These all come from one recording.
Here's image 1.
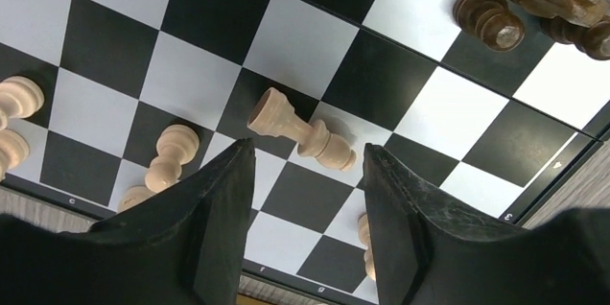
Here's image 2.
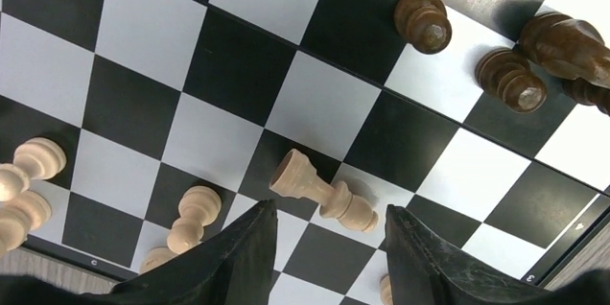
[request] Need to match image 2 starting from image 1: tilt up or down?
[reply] up
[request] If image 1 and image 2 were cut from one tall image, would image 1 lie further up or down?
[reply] down
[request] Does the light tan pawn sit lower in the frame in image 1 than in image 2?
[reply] no
